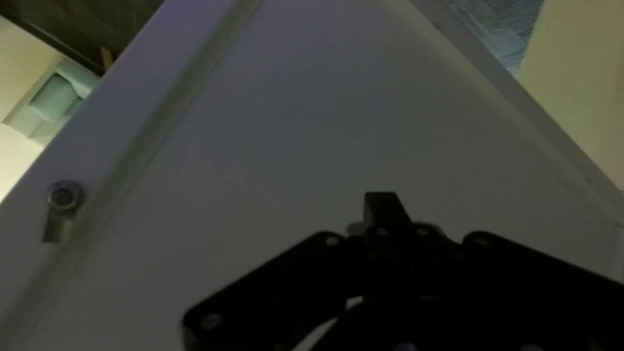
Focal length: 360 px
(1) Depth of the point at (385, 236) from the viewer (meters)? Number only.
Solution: 0.124
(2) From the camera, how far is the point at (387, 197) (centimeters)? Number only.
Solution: 15.9
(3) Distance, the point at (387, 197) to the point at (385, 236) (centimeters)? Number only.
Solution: 3.8
